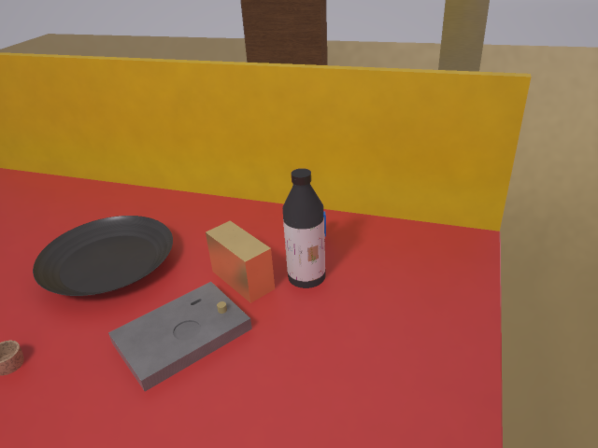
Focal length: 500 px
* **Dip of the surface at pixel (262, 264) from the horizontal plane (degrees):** 90 degrees
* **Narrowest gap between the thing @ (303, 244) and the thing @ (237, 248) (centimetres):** 2.9 cm
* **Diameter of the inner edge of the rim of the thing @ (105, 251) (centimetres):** 23.5 cm
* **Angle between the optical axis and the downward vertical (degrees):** 57 degrees
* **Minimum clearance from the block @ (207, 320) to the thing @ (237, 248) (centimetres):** 2.8 cm
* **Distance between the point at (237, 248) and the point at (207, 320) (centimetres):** 11.9 cm
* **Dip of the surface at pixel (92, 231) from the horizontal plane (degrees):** 34 degrees
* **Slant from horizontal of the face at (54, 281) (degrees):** 30 degrees
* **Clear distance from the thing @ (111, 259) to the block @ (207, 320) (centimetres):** 7.4 cm
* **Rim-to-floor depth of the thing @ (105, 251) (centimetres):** 2.4 cm
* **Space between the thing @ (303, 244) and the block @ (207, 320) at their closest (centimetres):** 10.8 cm
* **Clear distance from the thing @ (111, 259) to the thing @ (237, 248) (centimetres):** 7.7 cm
